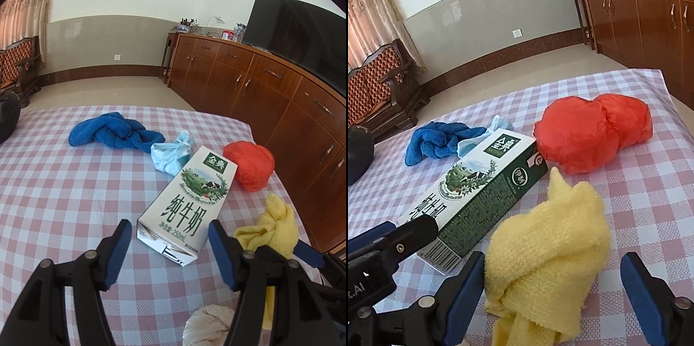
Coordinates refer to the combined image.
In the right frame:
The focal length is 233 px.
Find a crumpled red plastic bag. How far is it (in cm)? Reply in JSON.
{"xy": [592, 137], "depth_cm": 17.0}
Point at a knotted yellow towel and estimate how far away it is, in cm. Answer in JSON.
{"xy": [547, 262], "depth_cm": 10.2}
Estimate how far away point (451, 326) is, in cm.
6.5
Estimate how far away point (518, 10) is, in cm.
177.2
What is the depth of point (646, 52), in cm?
110.0
